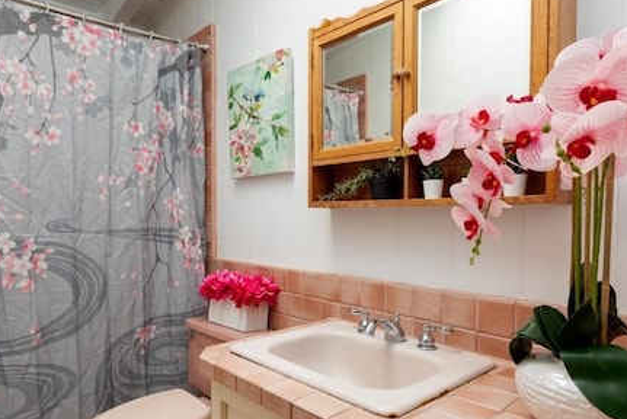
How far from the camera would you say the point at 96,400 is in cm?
160

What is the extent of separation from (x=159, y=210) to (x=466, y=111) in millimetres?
1463

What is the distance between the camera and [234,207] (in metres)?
1.87

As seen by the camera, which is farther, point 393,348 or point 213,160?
point 213,160

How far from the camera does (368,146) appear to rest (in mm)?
1219

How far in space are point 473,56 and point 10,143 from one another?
160 centimetres

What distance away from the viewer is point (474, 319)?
1.10m

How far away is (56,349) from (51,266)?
0.35 m

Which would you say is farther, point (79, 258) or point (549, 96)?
point (79, 258)

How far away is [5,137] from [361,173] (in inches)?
52.6

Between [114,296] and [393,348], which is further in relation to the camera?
[114,296]

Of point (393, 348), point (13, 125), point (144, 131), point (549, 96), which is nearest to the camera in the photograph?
point (549, 96)

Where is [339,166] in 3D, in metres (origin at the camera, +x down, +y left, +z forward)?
(-0.14, -0.08, 1.40)

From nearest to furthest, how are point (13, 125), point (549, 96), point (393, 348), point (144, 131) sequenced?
point (549, 96)
point (393, 348)
point (13, 125)
point (144, 131)

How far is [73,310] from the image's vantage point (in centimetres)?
154

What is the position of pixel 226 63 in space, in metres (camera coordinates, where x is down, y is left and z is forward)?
(-0.70, 0.43, 1.92)

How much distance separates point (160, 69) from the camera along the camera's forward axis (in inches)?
72.9

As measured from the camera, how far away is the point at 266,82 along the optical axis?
5.40 ft

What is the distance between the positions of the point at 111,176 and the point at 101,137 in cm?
17

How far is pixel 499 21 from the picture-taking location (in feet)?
3.46

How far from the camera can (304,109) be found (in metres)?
1.54

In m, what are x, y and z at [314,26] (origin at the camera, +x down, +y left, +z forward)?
(-0.66, 0.01, 1.52)

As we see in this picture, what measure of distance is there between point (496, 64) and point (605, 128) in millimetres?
536
